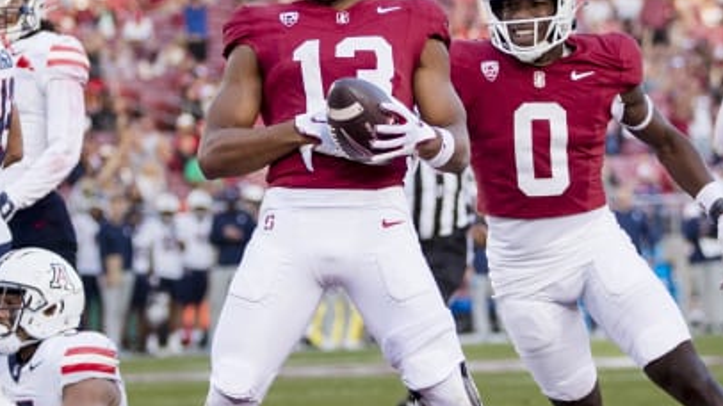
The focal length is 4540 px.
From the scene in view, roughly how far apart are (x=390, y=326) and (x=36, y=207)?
5496 millimetres

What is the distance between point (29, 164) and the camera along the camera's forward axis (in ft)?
53.6

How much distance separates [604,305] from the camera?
13.0m

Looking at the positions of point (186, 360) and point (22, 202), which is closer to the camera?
point (22, 202)

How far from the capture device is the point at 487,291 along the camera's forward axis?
45.4 metres

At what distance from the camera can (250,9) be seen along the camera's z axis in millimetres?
11578

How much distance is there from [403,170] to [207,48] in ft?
137

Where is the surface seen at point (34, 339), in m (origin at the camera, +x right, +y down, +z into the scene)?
(-0.96, 0.40, 13.39)

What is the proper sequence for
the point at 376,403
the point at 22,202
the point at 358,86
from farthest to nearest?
the point at 376,403
the point at 22,202
the point at 358,86

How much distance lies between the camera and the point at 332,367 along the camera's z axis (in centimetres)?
3703

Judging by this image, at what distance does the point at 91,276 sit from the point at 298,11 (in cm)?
3173

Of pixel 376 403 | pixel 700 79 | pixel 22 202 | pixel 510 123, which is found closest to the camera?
pixel 510 123

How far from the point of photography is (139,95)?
50935mm

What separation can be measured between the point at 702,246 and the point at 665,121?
32.5 metres

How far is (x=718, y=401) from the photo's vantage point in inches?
499

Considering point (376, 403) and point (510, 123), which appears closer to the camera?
point (510, 123)

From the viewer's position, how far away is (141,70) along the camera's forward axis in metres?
51.5

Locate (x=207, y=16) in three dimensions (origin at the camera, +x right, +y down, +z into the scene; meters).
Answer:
(-1.81, -2.19, 53.52)

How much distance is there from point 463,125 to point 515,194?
2.02 meters

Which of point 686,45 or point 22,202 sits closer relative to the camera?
point 22,202

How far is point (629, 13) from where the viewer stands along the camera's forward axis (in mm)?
60168

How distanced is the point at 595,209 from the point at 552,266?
24 centimetres

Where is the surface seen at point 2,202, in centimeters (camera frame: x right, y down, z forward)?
(-120, 0, 1520)
